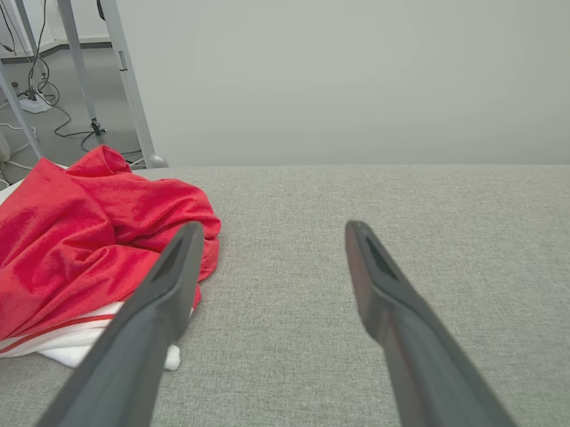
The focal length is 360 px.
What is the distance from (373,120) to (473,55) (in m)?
0.167

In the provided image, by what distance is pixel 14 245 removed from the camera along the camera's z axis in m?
0.232

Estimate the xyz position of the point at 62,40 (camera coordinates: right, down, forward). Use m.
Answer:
(-1.458, -1.139, 2.195)

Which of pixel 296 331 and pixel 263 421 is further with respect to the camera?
pixel 296 331

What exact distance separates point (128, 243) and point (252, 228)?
4.26 inches

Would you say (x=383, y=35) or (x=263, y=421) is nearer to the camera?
(x=263, y=421)

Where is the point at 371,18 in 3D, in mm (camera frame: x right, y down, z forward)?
(124, -281, 515)

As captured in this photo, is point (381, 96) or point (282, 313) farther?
point (381, 96)

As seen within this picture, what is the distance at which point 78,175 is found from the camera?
0.852 ft

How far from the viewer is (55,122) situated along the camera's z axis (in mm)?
1364

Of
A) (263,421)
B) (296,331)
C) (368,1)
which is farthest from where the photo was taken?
(368,1)

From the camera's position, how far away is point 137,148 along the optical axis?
117.1 cm

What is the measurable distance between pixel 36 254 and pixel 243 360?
0.150m

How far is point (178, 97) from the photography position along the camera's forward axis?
61.2cm

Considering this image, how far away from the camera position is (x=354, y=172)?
0.415m

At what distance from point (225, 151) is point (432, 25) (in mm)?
389

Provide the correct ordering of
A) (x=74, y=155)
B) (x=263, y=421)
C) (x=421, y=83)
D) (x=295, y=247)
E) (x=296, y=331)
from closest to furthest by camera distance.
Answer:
(x=263, y=421)
(x=296, y=331)
(x=295, y=247)
(x=421, y=83)
(x=74, y=155)

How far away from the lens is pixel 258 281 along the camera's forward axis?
10.96 inches

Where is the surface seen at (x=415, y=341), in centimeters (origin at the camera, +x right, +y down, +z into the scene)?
(2.6, 2.5, 7.2)

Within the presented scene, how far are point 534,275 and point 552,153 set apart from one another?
44.4 cm

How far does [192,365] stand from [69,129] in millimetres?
1406

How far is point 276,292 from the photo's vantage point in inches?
10.63

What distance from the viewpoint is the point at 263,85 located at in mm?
587
